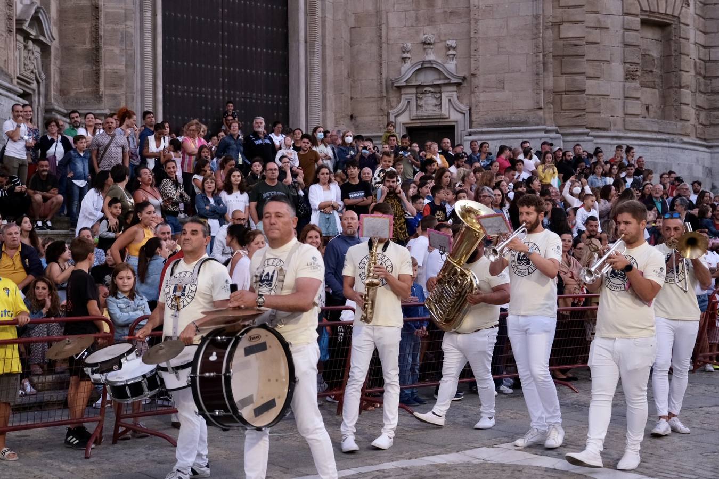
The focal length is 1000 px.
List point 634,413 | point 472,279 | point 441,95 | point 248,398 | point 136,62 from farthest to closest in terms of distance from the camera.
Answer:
point 441,95 > point 136,62 > point 472,279 > point 634,413 > point 248,398

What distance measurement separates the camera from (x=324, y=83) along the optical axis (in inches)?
979

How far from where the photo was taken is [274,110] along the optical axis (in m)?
24.5

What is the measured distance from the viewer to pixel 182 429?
7.14m

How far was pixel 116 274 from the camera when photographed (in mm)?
9547

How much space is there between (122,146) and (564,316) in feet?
22.6

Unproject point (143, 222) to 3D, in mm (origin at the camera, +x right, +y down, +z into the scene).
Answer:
(-2498, -200, 11492)

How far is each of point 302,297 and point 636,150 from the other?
71.3 ft

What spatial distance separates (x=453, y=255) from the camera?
9062 mm

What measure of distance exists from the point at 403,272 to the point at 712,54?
24.0 metres

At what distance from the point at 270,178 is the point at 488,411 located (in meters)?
5.87

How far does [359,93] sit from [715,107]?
1105 cm

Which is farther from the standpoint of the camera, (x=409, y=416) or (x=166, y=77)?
(x=166, y=77)

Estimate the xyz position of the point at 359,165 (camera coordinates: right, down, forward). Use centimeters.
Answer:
(0, -134, 1808)

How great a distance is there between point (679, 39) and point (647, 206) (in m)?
10.2

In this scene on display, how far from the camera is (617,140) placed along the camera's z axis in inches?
1033

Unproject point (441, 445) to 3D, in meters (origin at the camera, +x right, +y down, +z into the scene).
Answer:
(0.69, 1.75, 8.46)

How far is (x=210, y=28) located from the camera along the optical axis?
23.3 metres

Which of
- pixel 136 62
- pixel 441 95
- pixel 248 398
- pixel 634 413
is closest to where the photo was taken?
pixel 248 398

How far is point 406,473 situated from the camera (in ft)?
24.3

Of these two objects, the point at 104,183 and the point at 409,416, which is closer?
the point at 409,416

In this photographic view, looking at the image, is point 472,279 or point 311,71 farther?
point 311,71

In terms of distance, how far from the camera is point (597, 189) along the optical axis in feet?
68.5
